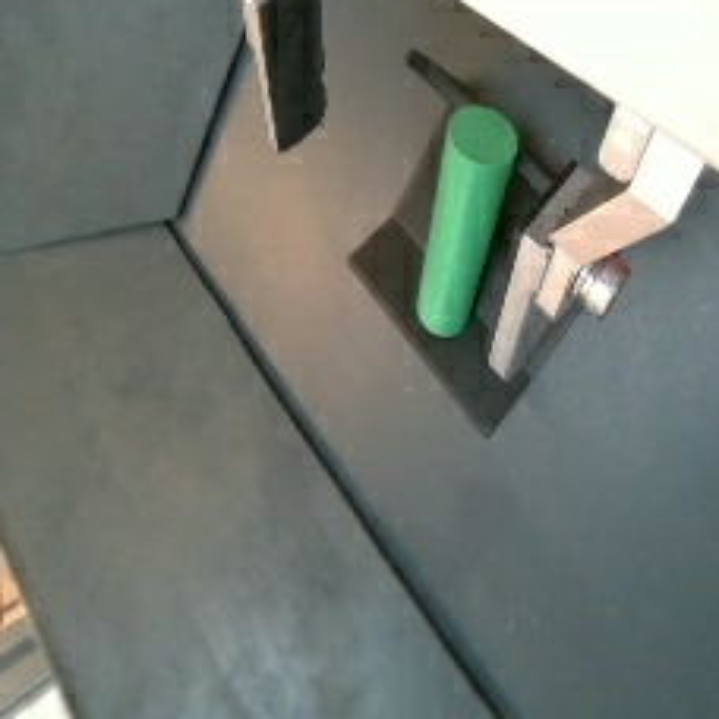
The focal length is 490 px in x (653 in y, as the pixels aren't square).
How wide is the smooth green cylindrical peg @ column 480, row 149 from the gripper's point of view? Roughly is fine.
~3 cm

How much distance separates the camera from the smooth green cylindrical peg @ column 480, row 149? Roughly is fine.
~22 cm

